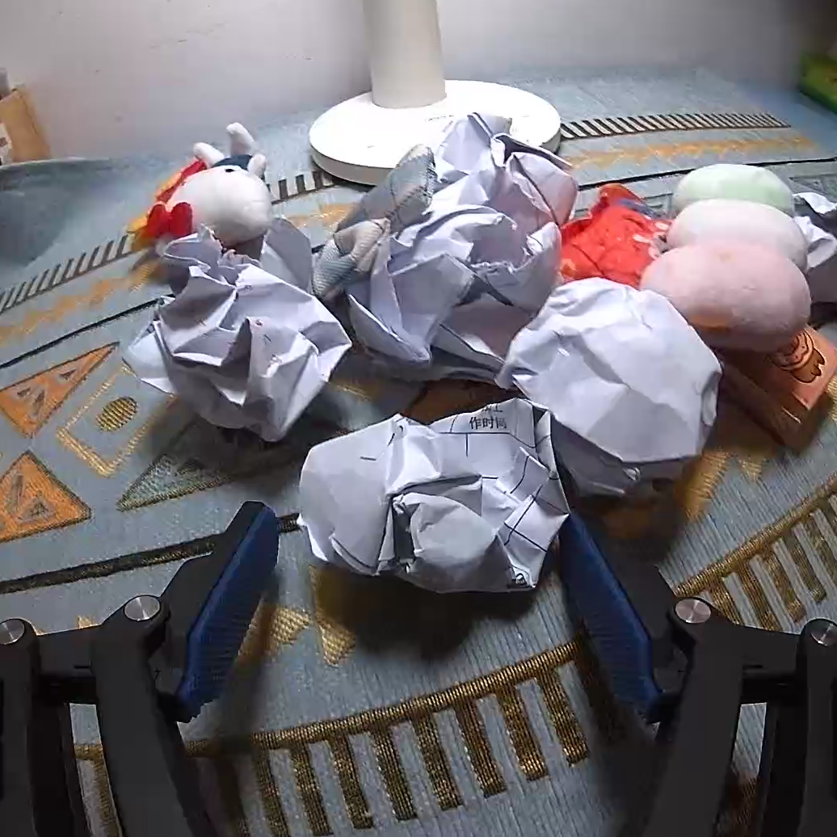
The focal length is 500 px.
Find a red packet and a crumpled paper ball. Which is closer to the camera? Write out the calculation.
Red packet: pixel (613, 237), depth ≈ 16.8 cm
Crumpled paper ball: pixel (436, 496), depth ≈ 9.8 cm
Comparison: 9.8 < 16.8
Closer: crumpled paper ball
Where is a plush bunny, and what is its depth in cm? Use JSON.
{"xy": [226, 196], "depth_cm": 20.3}
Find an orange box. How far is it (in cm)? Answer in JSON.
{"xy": [782, 382], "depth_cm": 12.6}
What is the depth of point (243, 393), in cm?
12.7
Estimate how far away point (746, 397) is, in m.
0.137
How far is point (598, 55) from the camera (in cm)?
35.5
